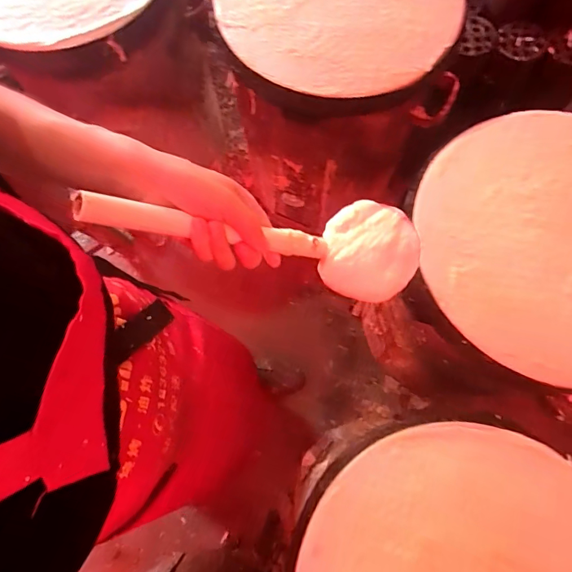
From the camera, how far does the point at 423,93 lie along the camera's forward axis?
2.202ft

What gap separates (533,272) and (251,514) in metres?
1.004

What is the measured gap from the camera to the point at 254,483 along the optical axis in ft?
3.939

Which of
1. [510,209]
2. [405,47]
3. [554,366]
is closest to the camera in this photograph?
[554,366]

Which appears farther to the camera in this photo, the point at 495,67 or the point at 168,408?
the point at 495,67

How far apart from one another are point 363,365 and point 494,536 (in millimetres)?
830

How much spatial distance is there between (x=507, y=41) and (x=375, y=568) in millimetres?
954

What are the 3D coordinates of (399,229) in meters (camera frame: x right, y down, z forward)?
(0.118, -0.059, 0.441)

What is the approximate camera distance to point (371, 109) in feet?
2.028

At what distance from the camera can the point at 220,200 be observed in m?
0.333

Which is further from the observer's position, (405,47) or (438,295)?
(405,47)

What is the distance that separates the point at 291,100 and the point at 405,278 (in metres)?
0.347

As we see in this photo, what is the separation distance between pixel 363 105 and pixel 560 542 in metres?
0.585

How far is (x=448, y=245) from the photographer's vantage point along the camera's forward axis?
0.546 meters

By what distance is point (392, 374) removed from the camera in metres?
0.950

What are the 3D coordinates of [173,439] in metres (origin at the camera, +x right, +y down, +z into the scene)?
(-0.127, 0.174, 0.479)

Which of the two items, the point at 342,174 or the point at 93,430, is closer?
the point at 93,430

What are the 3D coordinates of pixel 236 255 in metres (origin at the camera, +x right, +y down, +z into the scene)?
(-0.043, -0.027, 0.367)

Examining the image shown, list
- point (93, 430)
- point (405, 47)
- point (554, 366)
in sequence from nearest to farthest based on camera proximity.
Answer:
point (93, 430)
point (554, 366)
point (405, 47)

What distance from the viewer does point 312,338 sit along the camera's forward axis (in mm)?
1351

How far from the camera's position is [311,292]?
4.463 feet

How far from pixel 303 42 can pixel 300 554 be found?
67.3cm

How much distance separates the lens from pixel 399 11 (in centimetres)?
63.5
